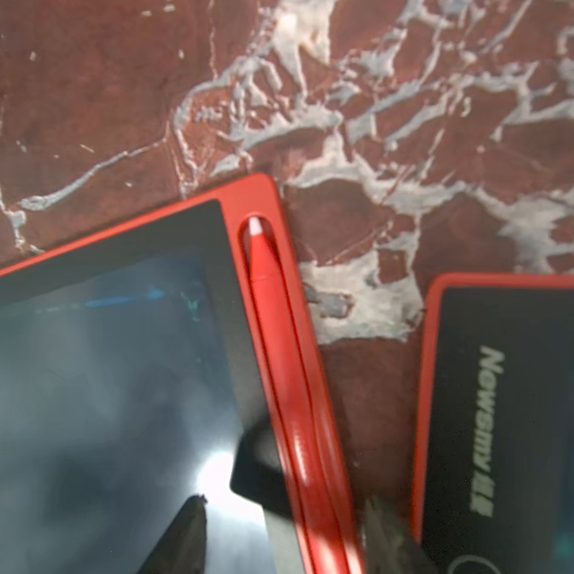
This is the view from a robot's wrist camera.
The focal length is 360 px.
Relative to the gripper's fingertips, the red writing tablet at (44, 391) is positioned 3.3 inches to the left, 0.3 inches up and 1.4 inches forward.
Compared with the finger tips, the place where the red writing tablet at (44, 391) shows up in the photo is higher.
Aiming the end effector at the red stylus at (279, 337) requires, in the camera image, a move up.
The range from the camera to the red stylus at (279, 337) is 3.8 inches.
